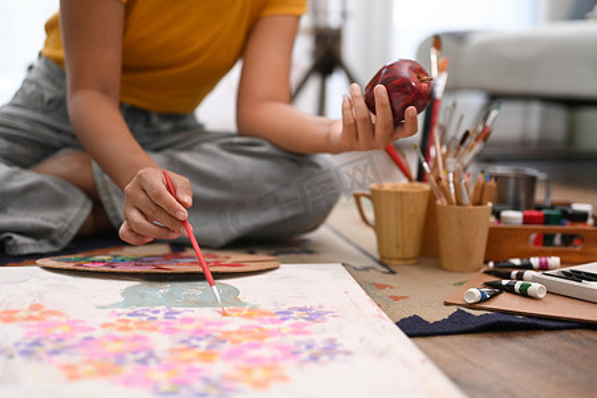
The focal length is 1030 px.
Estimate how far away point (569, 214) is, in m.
1.408
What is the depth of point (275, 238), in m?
1.519
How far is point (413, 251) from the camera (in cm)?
135.2
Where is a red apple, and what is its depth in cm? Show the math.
Position in the image: (402, 88)
Opposite edges: (365, 93), (431, 82)
Span in pixels = √((431 - 365)² + (93 - 82)²) = 67 px
Physical span ≈ 7.4 cm
Distance from the camera = focal length · physical span / span in pixels = 1030 · 7.4 / 67 = 113.8 cm
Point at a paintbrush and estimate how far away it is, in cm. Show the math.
Position in the image: (197, 250)
Opposite edges: (163, 170), (224, 313)
Span in pixels = √((224 - 163)² + (313 - 170)²) = 155 px
Physical span ≈ 16.3 cm
Distance from the camera = focal length · physical span / span in pixels = 1030 · 16.3 / 155 = 108.3 cm
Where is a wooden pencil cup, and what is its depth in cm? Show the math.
Position in the image: (397, 219)
Opposite edges: (393, 183), (401, 264)
Span in pixels = √((401 - 393)² + (264 - 183)²) = 81 px
Physical span ≈ 10.6 cm
Distance from the camera = focal length · physical span / span in pixels = 1030 · 10.6 / 81 = 134.8 cm
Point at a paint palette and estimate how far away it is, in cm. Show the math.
Position in the image: (162, 263)
Opposite edges: (37, 263), (279, 263)
Span in pixels = 279 - 37 = 242 px
Physical span ≈ 28.2 cm
Distance from the camera = focal length · physical span / span in pixels = 1030 · 28.2 / 242 = 120.0 cm
